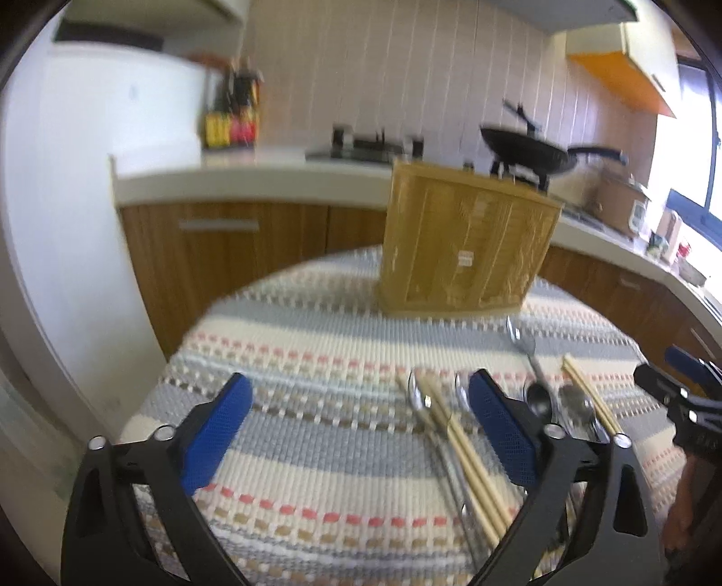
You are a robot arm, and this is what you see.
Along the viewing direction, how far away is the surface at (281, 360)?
8.6in
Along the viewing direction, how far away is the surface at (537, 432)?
2.4in
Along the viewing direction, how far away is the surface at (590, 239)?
16.1in
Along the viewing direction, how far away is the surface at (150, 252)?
15.8in
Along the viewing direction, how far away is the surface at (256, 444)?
6.1in
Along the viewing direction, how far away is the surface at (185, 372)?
7.5in
